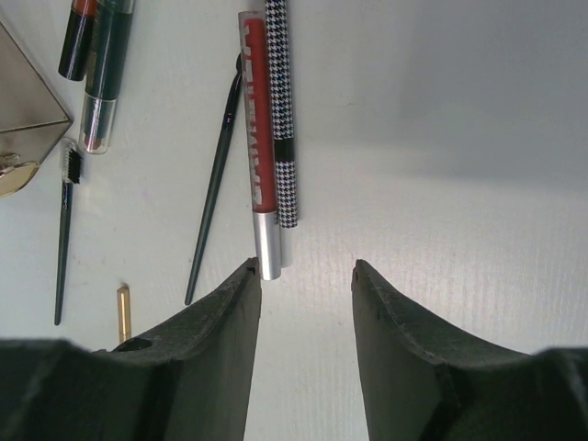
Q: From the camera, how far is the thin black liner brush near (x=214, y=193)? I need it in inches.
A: 8.9
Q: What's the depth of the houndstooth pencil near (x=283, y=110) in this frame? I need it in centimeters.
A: 18.5
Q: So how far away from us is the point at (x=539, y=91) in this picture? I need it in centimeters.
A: 14.5
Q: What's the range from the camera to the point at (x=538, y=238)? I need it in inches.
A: 6.4
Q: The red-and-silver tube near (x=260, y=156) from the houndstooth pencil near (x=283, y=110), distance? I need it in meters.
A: 0.025
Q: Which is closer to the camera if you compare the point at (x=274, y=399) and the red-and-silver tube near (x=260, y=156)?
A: red-and-silver tube near (x=260, y=156)
